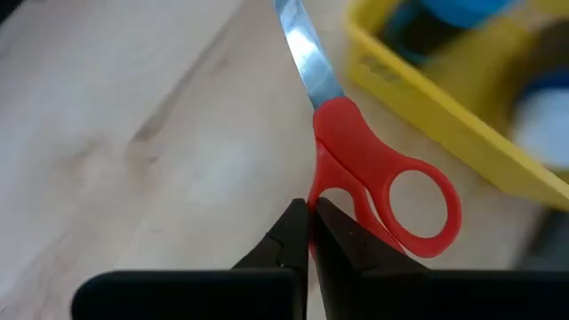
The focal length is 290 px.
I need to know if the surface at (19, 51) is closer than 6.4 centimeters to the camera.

No.

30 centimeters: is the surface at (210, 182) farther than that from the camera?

No.

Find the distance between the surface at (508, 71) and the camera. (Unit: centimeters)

17.8 centimeters.

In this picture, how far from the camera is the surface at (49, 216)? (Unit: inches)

5.9 inches.

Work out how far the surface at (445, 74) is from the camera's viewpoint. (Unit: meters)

0.177 meters.

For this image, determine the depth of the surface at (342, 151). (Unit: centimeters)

10.4 centimeters.

